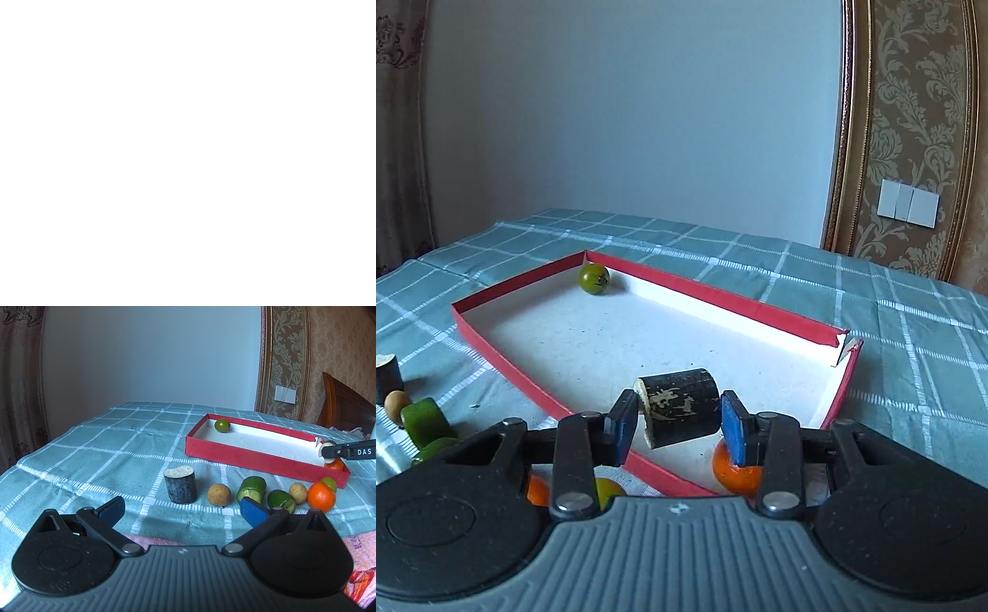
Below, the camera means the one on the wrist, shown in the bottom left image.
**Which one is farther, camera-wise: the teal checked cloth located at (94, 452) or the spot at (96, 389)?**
The spot at (96, 389).

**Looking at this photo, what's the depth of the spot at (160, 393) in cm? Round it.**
Around 88 cm.

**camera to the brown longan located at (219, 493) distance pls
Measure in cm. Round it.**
Around 18 cm.

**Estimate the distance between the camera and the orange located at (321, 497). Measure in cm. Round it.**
Around 16 cm.

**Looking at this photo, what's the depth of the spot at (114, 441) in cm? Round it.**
Around 34 cm.

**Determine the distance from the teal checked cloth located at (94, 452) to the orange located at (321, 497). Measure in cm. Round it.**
Around 36 cm.

